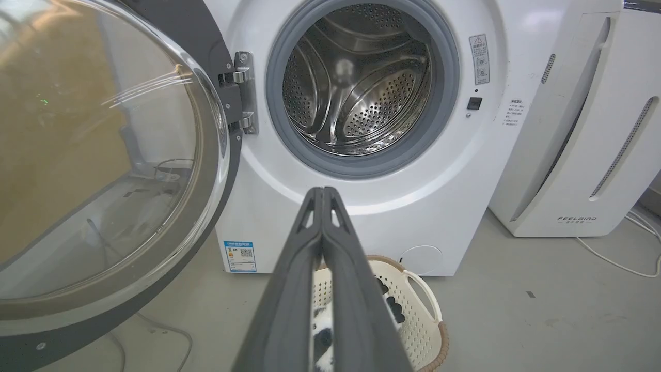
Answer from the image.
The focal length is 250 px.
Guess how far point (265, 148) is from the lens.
Somewhere near 49.3 centimetres.

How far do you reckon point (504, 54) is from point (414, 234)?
Approximately 39.1 centimetres.

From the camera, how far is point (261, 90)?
The depth is 43.9 centimetres.

